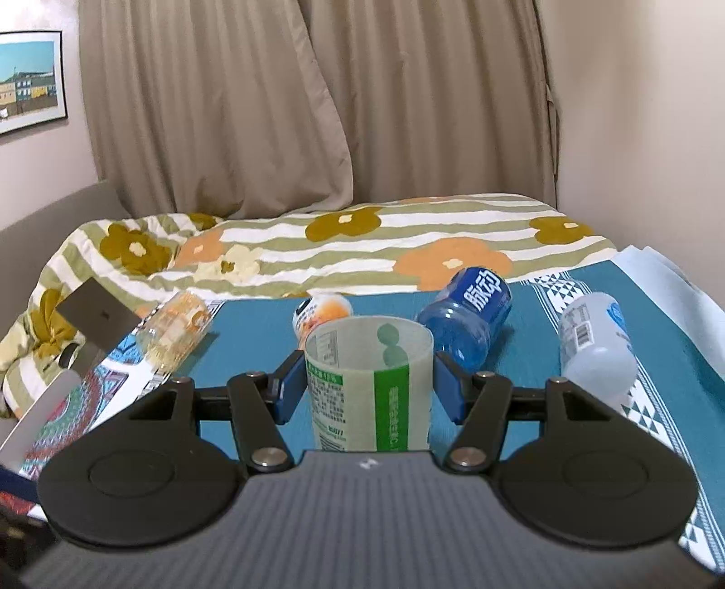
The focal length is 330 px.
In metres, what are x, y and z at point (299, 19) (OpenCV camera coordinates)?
(-0.258, -1.000, 1.003)

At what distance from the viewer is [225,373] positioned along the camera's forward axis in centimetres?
30.2

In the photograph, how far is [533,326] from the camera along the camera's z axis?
0.298m

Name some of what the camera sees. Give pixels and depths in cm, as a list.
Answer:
- flowered quilt [362,245]: 98.3 cm

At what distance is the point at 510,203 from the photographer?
1151mm

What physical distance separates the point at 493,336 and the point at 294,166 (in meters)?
1.269

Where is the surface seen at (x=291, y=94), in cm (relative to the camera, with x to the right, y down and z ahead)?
(-29.9, -73.3, 118.0)

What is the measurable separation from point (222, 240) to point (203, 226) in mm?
365

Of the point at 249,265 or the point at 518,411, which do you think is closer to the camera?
the point at 518,411

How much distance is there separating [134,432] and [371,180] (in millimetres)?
1432

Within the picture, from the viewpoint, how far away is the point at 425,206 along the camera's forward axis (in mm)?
1129

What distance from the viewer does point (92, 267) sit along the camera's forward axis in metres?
0.907

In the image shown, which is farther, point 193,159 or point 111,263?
point 193,159

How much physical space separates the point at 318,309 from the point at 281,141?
3.973 ft

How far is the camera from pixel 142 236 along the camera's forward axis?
1.174m

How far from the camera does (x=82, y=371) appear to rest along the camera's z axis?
0.568 m

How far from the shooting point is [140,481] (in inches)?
1.61

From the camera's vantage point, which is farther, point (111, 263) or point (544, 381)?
point (111, 263)
